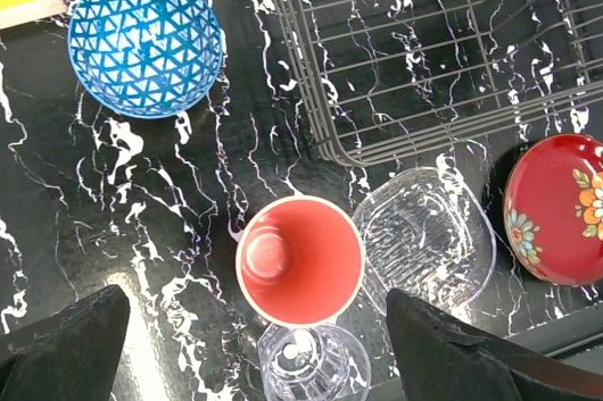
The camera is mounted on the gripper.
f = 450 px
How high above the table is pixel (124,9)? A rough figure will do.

28mm.

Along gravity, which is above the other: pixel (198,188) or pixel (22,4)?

Pixel (22,4).

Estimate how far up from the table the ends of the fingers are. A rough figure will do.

265mm.

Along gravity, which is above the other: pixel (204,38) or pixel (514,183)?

Pixel (204,38).

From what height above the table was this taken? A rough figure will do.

412mm.

